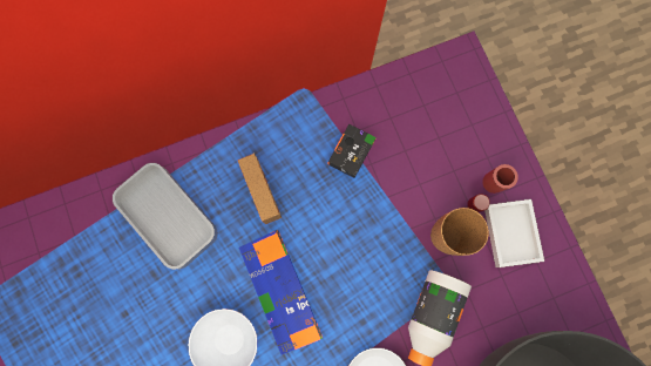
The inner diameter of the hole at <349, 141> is 1.3 cm.
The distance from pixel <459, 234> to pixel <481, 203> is 5.2 cm.
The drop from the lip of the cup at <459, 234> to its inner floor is 8.0 cm.
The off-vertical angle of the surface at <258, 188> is 90°.
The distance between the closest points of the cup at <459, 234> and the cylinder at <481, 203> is 2.6 cm.
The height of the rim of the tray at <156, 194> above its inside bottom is 1.7 cm.
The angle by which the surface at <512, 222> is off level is 0°.
